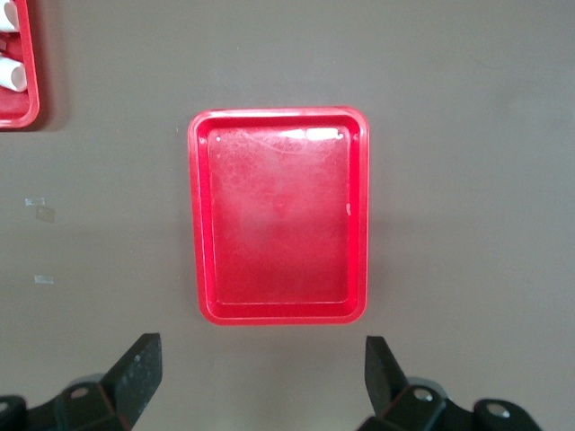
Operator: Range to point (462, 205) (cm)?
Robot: 54.7
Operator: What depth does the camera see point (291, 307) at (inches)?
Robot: 22.5
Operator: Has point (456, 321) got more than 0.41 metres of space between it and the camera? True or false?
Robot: true
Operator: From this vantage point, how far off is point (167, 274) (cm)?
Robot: 57.4
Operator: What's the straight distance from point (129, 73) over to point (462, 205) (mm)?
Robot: 553
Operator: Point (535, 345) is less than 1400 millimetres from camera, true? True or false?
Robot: true
